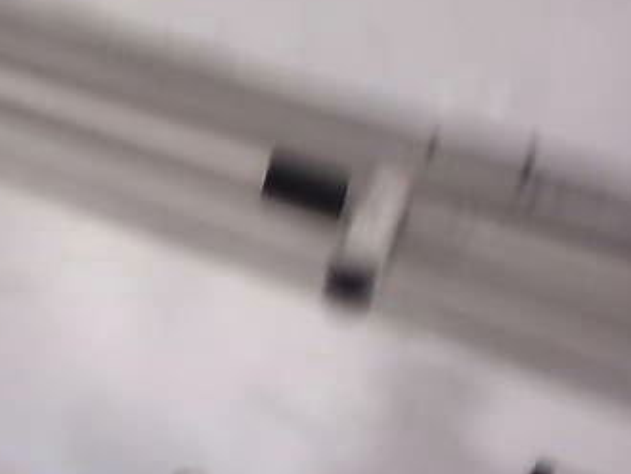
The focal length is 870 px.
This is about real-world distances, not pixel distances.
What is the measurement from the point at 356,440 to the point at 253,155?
45.6cm

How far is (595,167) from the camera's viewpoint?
34.3 centimetres

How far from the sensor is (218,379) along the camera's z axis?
77.3 centimetres

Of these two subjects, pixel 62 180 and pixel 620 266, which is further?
pixel 62 180

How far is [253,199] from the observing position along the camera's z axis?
0.332 metres

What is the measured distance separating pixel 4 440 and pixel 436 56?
26.54 inches

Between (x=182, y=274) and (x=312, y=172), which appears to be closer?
(x=312, y=172)

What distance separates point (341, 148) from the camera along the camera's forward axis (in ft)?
1.148

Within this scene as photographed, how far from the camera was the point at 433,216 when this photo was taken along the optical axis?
340 millimetres

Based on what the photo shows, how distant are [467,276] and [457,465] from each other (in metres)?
0.433

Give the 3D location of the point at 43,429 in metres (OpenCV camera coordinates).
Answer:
(-0.271, 0.192, 0.858)

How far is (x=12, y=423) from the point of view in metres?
0.867

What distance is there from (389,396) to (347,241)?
1.598 ft

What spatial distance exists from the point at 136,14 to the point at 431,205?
0.618 ft

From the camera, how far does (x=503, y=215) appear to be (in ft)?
1.117

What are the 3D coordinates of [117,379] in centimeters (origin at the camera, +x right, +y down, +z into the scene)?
(-18.5, 13.3, 80.7)

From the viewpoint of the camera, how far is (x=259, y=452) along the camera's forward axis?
78.6 cm

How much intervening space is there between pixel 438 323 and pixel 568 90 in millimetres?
333

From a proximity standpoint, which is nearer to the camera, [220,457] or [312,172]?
[312,172]

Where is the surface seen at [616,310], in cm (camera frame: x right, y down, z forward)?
(11.1, 2.7, 33.9)

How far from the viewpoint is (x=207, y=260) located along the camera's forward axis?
2.416 ft
